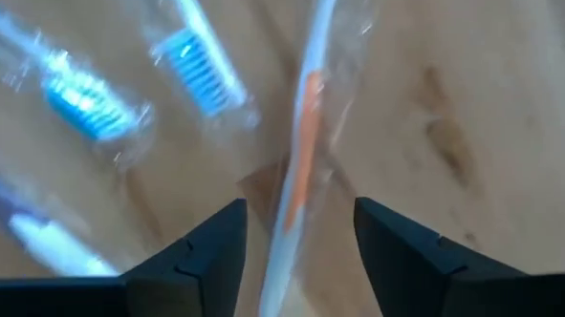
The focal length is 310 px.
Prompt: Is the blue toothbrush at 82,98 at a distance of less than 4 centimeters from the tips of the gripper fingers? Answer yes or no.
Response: No.

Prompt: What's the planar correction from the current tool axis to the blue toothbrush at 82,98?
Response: Left 7.9 centimeters and up 3.6 centimeters.

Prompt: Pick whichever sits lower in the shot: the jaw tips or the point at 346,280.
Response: The point at 346,280.

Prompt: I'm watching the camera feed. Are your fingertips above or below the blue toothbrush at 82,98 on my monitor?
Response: Below.

